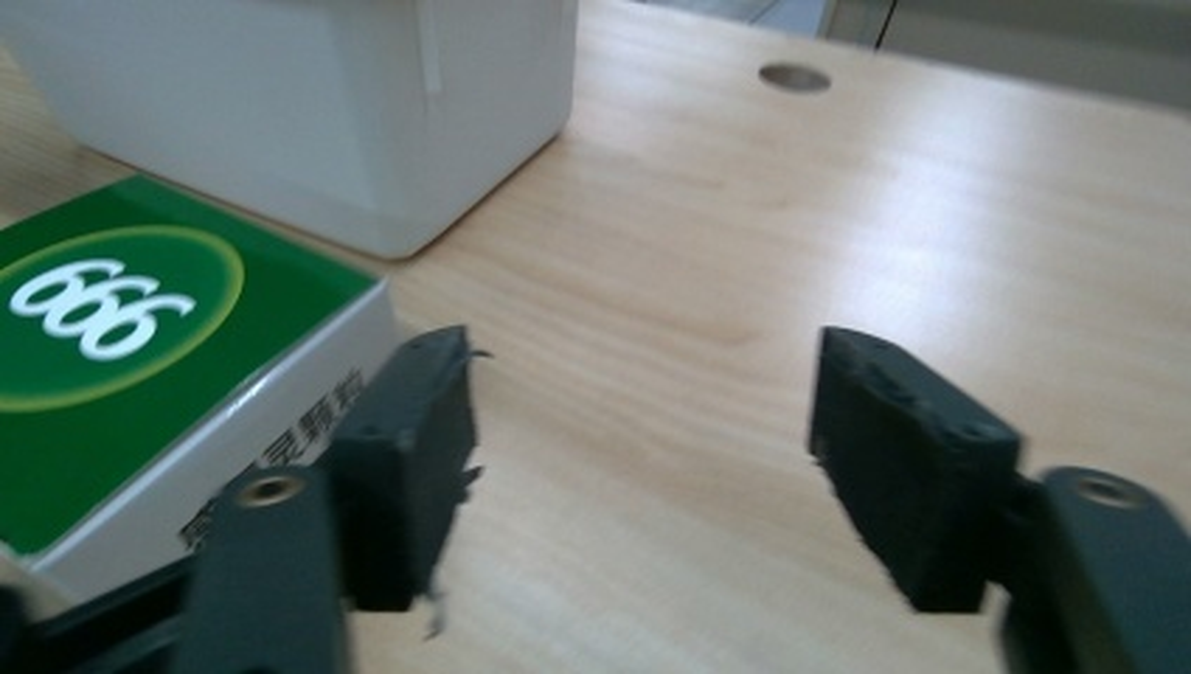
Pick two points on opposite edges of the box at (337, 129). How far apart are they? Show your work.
True size ~ 23.7 cm
Edge pixels: (68, 129), (557, 129)
Size in the image = 557 - 68 = 489 px
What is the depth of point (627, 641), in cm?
15.4
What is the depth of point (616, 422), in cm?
20.2
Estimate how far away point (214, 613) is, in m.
0.050
